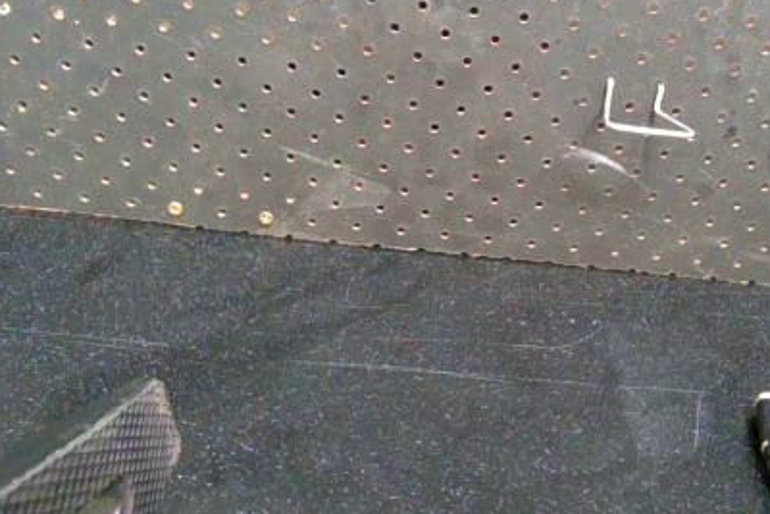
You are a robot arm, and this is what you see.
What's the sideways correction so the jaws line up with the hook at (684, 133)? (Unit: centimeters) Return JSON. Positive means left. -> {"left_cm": -11.0}
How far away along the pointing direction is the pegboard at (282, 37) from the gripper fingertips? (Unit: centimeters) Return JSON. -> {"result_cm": 25.1}
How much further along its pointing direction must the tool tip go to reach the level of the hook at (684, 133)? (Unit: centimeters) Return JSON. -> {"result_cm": 23.5}
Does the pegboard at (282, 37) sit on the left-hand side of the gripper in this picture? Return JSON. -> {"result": true}
